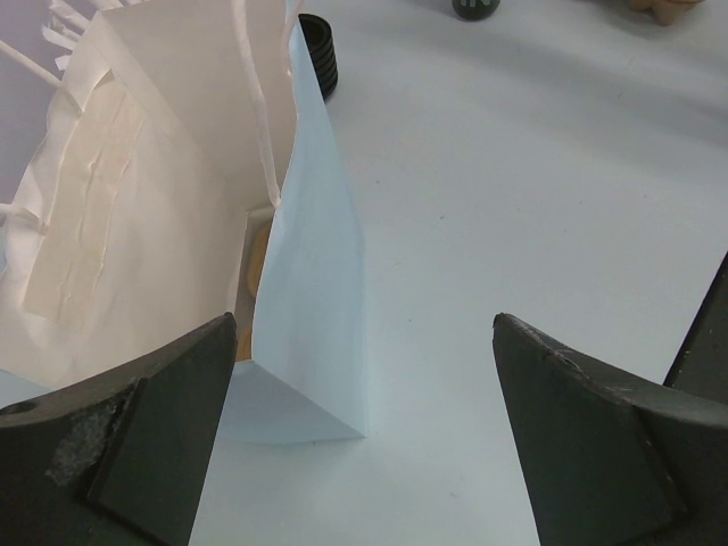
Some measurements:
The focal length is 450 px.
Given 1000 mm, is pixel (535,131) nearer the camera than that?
yes
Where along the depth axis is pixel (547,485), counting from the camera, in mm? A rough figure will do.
107 mm
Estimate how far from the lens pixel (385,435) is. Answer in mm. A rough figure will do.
384 mm
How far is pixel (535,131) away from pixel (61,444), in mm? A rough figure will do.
538 mm
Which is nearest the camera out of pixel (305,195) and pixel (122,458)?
pixel (122,458)
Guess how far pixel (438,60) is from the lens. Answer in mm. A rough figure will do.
576 mm
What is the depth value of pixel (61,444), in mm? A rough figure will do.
66 mm
